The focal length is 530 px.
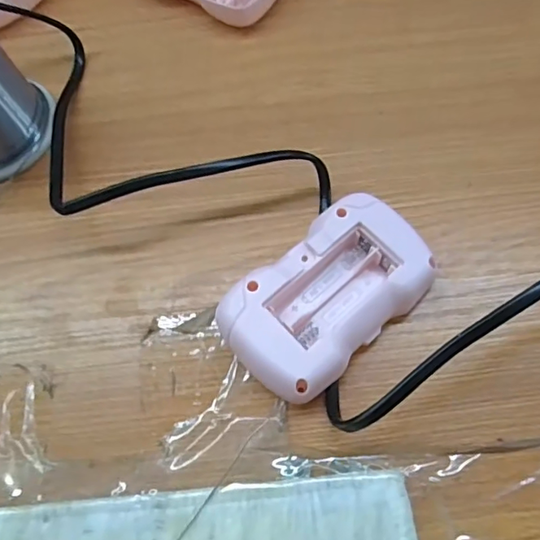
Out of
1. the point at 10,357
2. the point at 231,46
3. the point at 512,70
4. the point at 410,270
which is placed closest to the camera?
the point at 410,270

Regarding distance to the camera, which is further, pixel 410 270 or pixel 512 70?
pixel 512 70

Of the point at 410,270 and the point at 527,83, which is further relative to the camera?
the point at 527,83

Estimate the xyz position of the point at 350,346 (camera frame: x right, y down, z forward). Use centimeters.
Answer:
(3.1, 2.9, 20.0)

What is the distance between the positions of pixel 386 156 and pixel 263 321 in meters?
0.105

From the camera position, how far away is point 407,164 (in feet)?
0.799

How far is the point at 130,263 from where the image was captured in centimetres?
24.0

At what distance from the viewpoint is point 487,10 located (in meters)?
0.272

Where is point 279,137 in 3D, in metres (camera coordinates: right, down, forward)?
(0.005, -0.064, 0.258)

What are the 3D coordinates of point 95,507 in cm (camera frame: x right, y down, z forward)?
(-6.2, 8.6, 19.7)

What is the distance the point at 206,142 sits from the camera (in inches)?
10.38

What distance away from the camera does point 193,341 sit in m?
0.222

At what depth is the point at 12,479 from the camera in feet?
0.681

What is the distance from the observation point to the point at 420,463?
19.1cm

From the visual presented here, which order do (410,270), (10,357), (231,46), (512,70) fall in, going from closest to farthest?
(410,270) → (10,357) → (512,70) → (231,46)

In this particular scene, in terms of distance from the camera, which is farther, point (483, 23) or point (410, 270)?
point (483, 23)

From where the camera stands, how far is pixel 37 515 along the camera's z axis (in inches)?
7.80

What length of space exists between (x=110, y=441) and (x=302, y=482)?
0.076m

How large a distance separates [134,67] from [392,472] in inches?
9.33

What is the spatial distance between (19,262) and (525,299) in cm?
21.4

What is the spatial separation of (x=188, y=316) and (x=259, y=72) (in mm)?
135

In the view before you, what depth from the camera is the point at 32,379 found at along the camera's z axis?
0.225 m

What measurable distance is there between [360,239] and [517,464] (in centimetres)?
10.5
